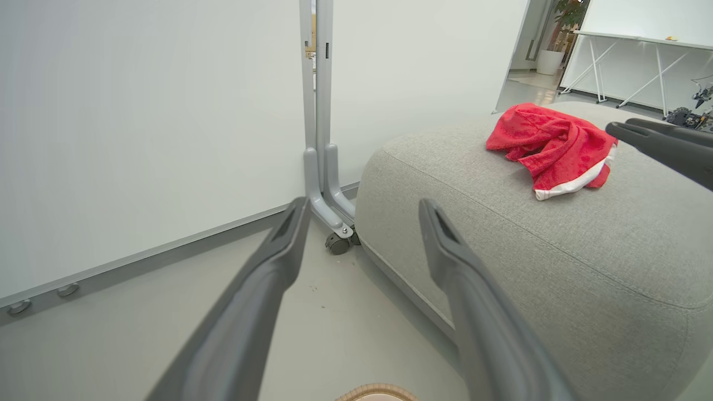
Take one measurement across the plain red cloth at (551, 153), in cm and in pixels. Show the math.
True span ≈ 18.2 cm
Edges: (497, 122), (603, 183)
Span in pixels = √((603 - 497)² + (183 - 122)²) = 122 px
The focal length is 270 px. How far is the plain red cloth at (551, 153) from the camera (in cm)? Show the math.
Depth = focal length · true span / span in pixels = 270 · 18.2 / 122 = 40.3 cm
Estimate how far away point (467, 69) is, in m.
1.041
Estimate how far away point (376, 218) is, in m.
0.565
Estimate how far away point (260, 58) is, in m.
0.581
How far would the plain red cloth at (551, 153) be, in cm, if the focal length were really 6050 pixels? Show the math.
Depth = focal length · true span / span in pixels = 6050 · 18.2 / 122 = 902.5 cm
